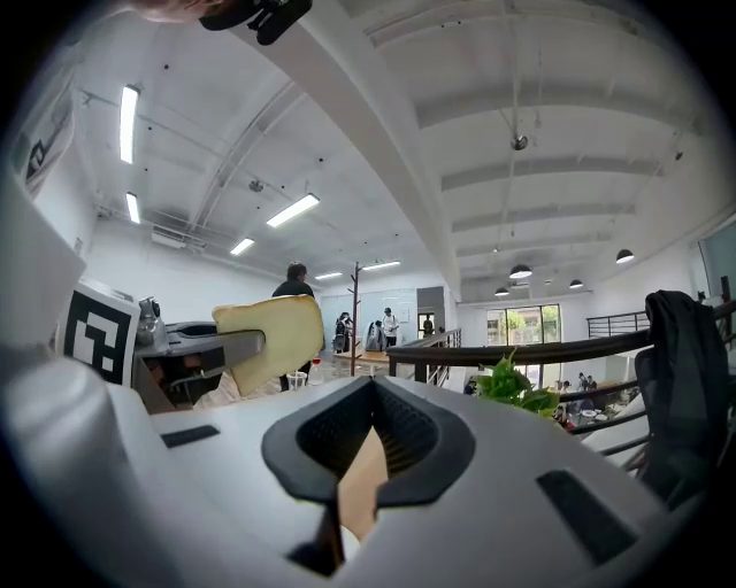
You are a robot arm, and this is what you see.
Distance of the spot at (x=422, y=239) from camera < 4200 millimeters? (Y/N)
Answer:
Y
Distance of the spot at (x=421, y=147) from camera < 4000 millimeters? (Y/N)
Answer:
Y
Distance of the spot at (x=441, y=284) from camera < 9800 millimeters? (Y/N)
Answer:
Y
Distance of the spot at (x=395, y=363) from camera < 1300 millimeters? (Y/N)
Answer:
Y
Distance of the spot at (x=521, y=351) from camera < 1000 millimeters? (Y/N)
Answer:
Y
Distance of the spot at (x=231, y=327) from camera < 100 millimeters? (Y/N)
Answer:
N
